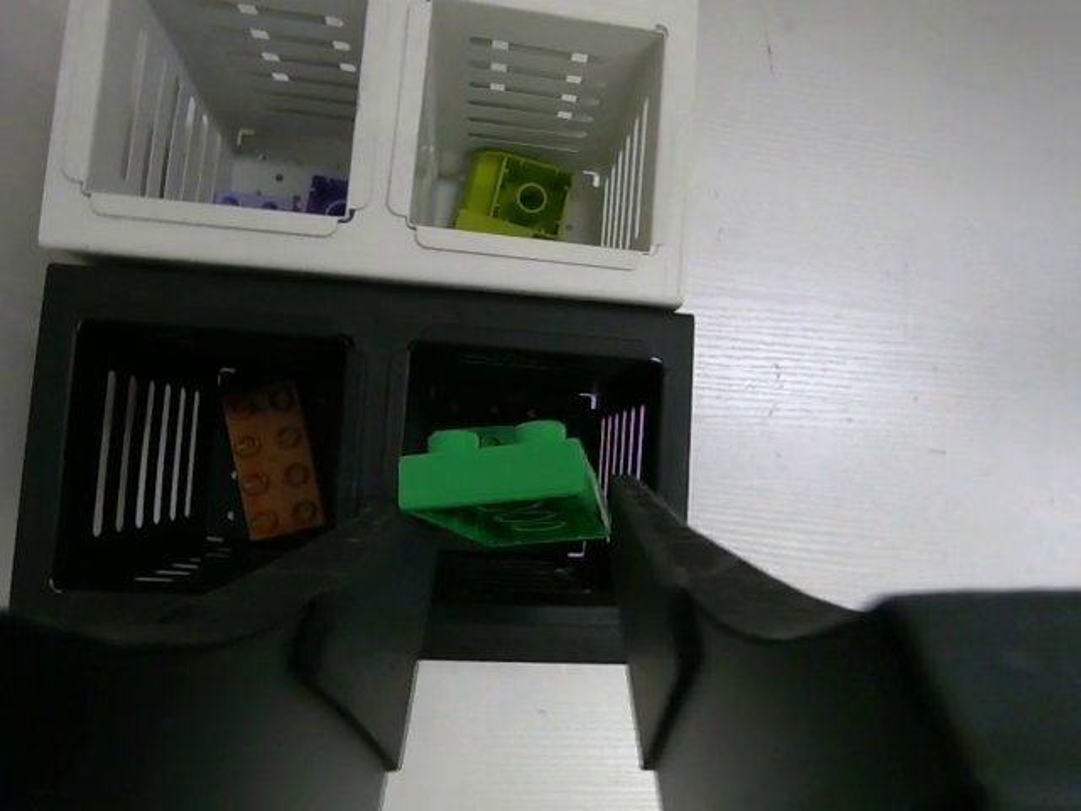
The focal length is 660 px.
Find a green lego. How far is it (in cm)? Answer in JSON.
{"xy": [516, 195], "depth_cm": 28.6}
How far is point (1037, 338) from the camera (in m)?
0.36
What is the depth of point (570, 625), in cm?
19.3
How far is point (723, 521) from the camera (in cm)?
33.4
